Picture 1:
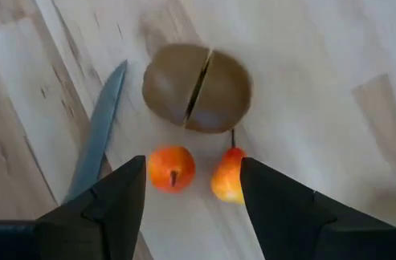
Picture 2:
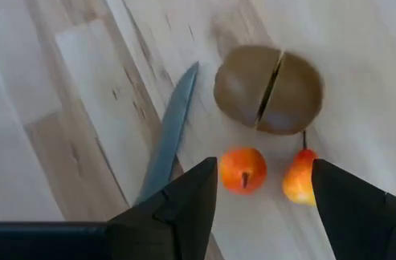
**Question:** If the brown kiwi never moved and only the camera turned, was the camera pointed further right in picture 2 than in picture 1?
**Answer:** no

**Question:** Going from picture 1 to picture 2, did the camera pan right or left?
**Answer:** left

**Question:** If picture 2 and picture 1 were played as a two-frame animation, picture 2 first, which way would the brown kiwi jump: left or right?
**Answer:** left

